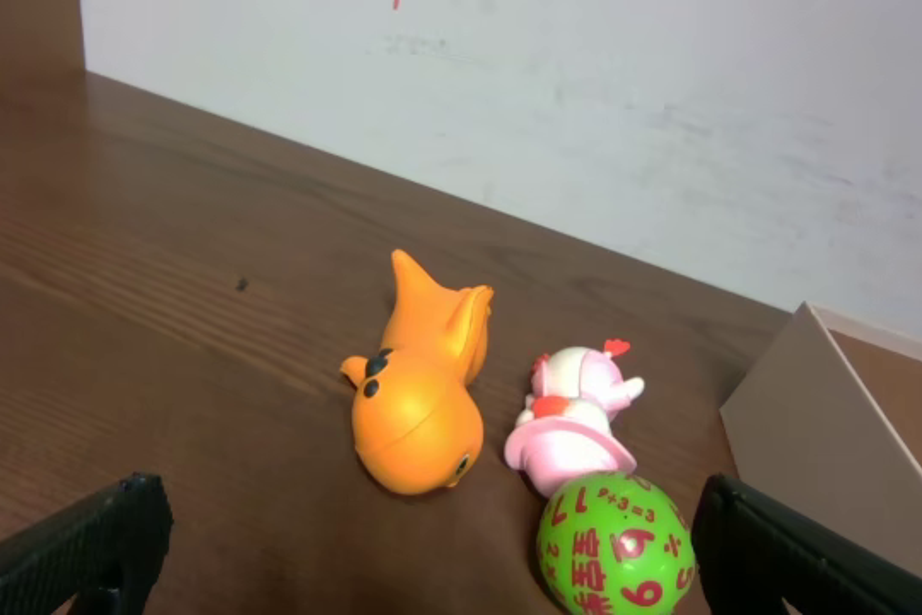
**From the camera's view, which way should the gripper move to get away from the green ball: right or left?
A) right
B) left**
B) left

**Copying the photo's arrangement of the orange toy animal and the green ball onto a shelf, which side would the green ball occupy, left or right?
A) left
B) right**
B) right

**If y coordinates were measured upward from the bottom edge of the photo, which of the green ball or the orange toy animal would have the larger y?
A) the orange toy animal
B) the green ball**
A) the orange toy animal

